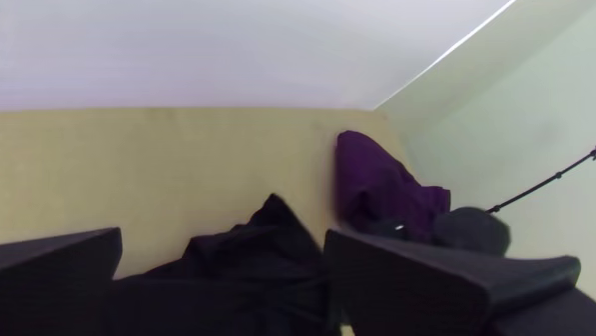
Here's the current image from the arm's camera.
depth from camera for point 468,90 160.6 cm.
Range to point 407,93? 123.4 cm.
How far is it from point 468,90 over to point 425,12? 104.3 cm.
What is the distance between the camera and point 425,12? 73.7 cm.
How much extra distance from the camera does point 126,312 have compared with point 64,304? 22.7 cm.
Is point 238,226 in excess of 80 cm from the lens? No.
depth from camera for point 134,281 31.1 cm.
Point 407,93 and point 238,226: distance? 100.4 cm.
